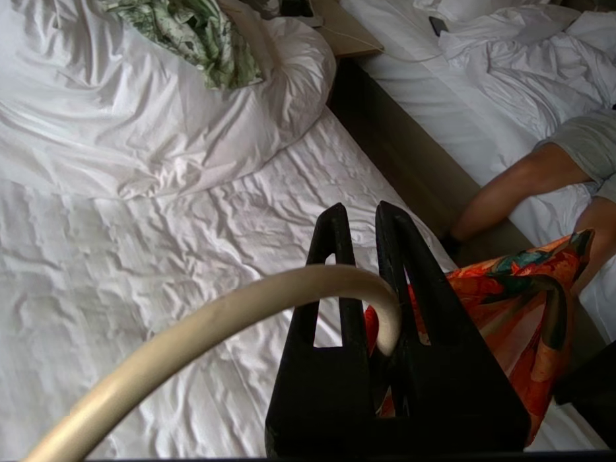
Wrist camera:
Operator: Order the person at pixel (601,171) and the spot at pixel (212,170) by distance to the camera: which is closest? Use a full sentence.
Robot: Of the two, the person at pixel (601,171) and the spot at pixel (212,170), the one nearest the camera is the spot at pixel (212,170).
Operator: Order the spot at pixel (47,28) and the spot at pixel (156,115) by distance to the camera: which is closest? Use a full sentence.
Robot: Of the two, the spot at pixel (47,28) and the spot at pixel (156,115), the one nearest the camera is the spot at pixel (47,28).
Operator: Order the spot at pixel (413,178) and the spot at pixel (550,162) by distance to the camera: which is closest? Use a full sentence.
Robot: Of the two, the spot at pixel (413,178) and the spot at pixel (550,162), the one nearest the camera is the spot at pixel (550,162).
